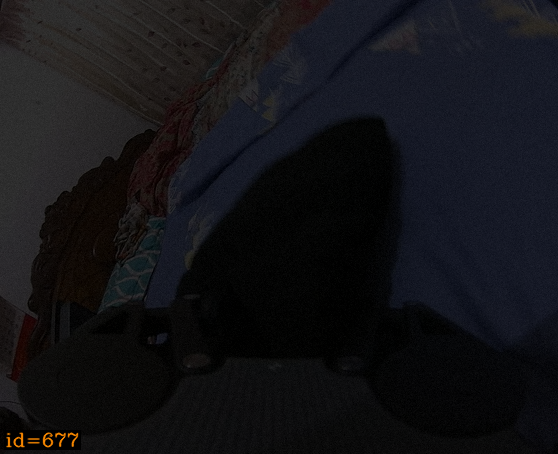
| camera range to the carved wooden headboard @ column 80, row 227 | 93.2 cm |
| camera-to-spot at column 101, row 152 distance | 119.0 cm |
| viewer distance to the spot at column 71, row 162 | 105.5 cm |
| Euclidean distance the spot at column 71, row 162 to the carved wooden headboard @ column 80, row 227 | 43.4 cm |
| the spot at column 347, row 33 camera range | 32.0 cm |
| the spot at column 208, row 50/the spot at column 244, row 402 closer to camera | The spot at column 244, row 402 |
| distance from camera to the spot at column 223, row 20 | 98.1 cm |
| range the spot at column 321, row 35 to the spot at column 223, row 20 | 97.5 cm |
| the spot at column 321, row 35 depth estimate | 36.8 cm |
